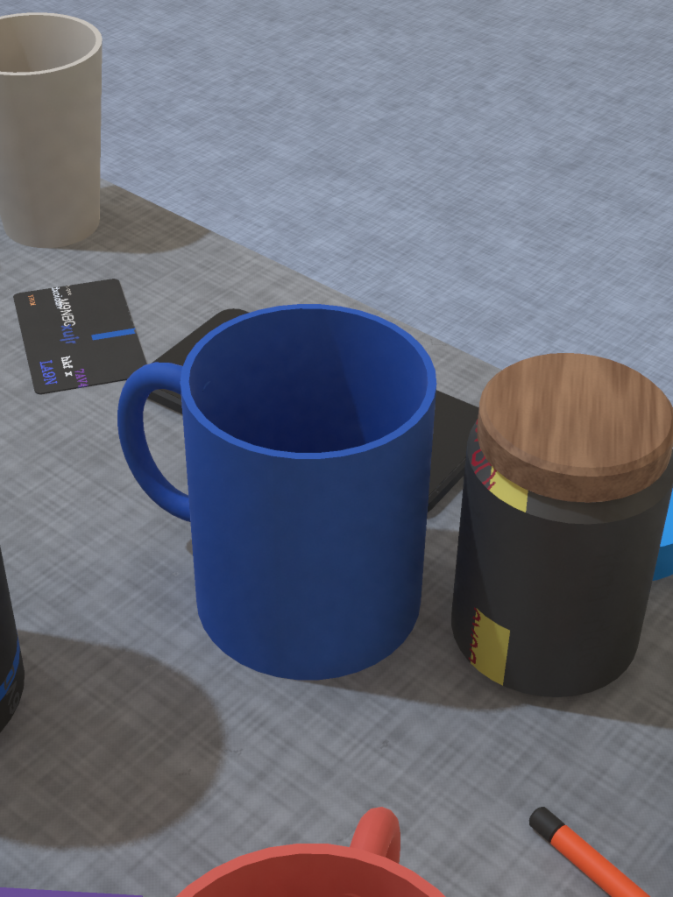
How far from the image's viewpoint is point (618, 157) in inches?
89.28

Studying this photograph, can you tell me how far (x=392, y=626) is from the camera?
0.53m

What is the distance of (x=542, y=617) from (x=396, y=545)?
0.06m

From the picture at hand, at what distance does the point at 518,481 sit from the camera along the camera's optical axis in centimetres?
46.3

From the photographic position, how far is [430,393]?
48.6cm

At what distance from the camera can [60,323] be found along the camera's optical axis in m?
0.70

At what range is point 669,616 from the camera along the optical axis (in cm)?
55.5

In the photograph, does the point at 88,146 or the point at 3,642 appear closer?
the point at 3,642

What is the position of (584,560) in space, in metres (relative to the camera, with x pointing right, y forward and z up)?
(0.082, 0.471, -0.037)

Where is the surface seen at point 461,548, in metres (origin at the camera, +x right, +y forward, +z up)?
(0.045, 0.510, -0.036)

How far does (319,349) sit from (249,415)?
39 mm

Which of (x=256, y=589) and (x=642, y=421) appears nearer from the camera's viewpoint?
(x=642, y=421)

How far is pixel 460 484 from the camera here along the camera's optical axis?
61.3cm

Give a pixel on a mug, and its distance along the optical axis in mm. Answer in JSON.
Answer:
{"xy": [291, 520], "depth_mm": 476}

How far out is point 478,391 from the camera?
26.12 inches

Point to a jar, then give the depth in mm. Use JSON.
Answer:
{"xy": [561, 522], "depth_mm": 461}

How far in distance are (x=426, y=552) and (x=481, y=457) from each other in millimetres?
109

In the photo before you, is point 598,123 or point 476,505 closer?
point 476,505

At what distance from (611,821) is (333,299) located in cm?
32.7
